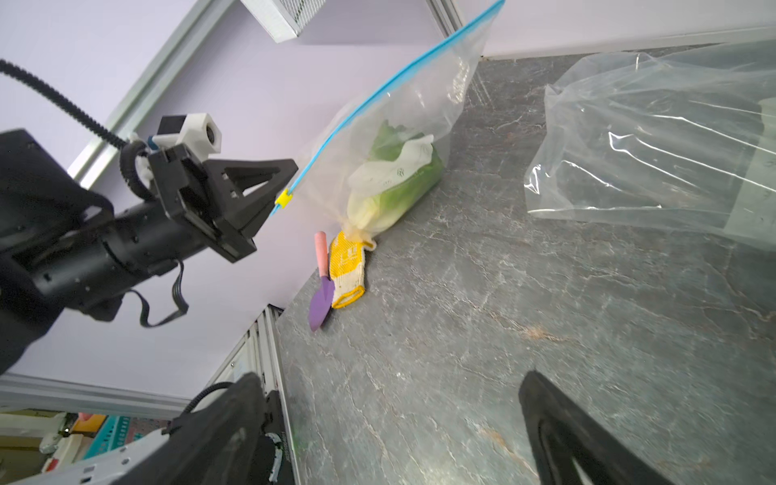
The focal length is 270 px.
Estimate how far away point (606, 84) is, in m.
0.359
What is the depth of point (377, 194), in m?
0.414
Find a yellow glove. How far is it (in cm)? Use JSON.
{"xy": [346, 265], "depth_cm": 51.2}
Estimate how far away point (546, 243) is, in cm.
31.1
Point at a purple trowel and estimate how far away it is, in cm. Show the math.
Position in the image: (324, 295)
Edge pixels: (319, 327), (326, 240)
Apparent size = sqrt((326 - 319)^2 + (327 - 240)^2) = 87 px
Physical size: about 18.1 cm
Distance = focal length * physical size / apparent size = 270 * 18.1 / 87 = 56.2 cm
